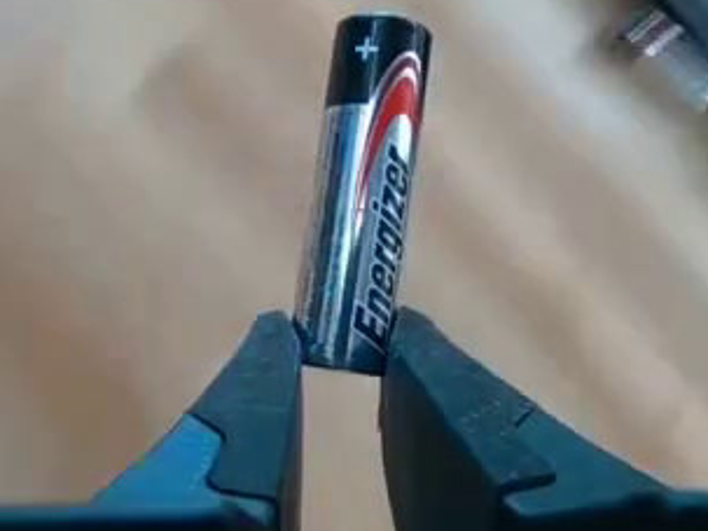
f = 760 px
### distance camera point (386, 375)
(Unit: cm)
The camera is 9.3 cm from point (386, 375).

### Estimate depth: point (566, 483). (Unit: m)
Close to 0.064 m.

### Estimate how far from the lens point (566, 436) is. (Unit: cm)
About 7.3 cm.

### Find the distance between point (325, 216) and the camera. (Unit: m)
Its depth is about 0.105 m.

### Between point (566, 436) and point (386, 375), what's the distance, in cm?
Roughly 2.6 cm.

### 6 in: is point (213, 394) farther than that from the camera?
no

